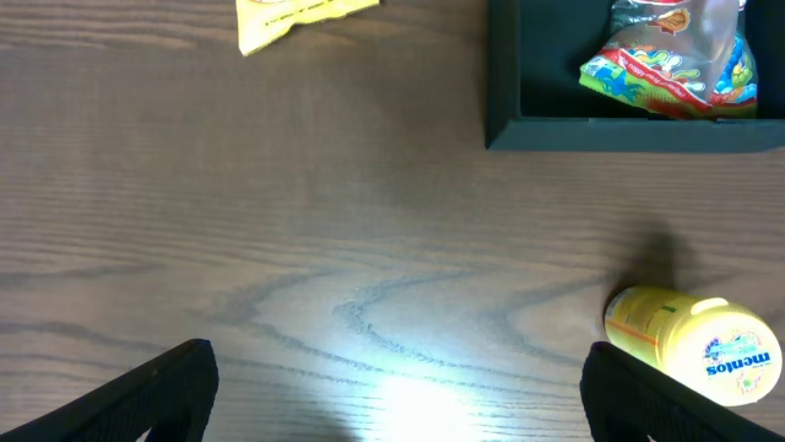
Which side of the frame, right or left, is free of the container at (696, 337)? left
Drag the container at (696, 337) horizontally toward the nearest side edge of the frame. Which of its sides is at the back, right or left? left
Seen from the camera, would moving rightward make the gripper's sideways miss of the gummy packet at (671, 66) worse? no
